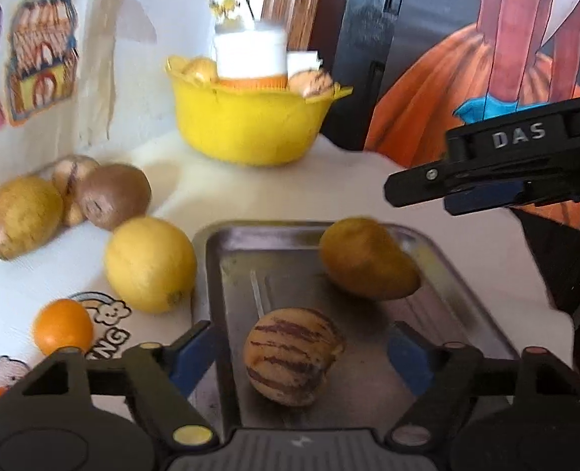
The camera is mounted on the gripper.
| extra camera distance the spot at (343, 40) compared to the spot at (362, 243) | 41.2 cm |
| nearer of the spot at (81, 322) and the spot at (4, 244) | the spot at (81, 322) |
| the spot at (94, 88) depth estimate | 30.4 cm |
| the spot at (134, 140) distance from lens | 39.9 cm |
